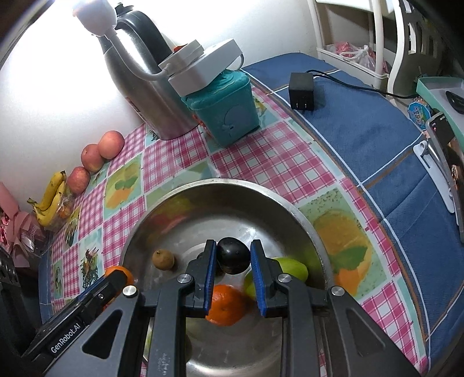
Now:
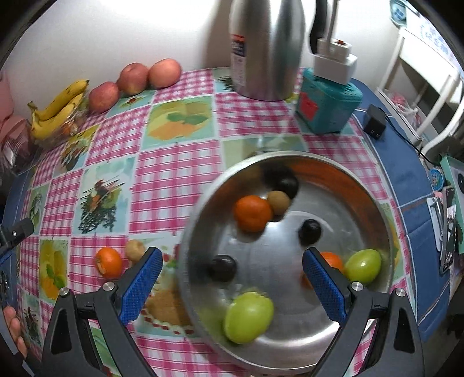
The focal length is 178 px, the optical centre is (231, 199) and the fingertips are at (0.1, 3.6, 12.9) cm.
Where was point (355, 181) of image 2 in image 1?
[250, 190]
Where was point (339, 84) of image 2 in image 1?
[202, 89]
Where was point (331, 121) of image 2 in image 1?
[224, 128]
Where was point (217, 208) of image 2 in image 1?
[145, 257]
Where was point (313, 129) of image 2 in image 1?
[220, 144]
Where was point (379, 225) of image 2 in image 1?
[298, 231]
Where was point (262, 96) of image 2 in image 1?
[177, 132]
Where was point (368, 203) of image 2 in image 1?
[277, 208]
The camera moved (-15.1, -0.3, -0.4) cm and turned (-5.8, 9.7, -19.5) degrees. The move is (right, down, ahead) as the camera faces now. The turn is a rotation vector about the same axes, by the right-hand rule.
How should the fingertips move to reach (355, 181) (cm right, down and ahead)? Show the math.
Match in image 1: (250, 190)
Lens distortion: too large to triangulate
Estimated depth ≈ 17.2 cm
Right of the camera ≈ 14.6 cm
Down from the camera ≈ -2.1 cm
From the fingertips = (right, down, depth) − fingertips = (14.6, -2.1, 17.2) − (0.1, 3.6, 12.9) = (14.5, -5.7, 4.3) cm
Would closing now pinch that exact spot? no
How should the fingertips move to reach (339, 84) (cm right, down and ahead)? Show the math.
Match in image 1: (202, 89)
Lens distortion: too large to triangulate
Estimated depth ≈ 16.7 cm
Right of the camera ≈ 14.4 cm
Down from the camera ≈ -15.4 cm
From the fingertips = (right, down, depth) − fingertips = (14.4, -15.4, 16.7) − (0.1, 3.6, 12.9) = (14.3, -19.0, 3.8) cm
Would closing now pinch that exact spot? no
